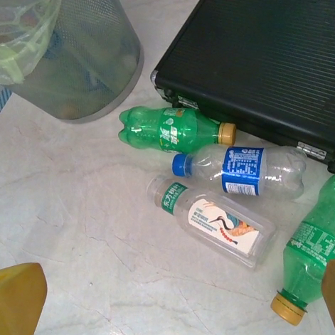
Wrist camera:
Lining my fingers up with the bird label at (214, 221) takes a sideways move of 3.6 cm to the right.
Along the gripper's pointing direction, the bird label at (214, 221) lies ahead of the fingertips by 17.7 cm.
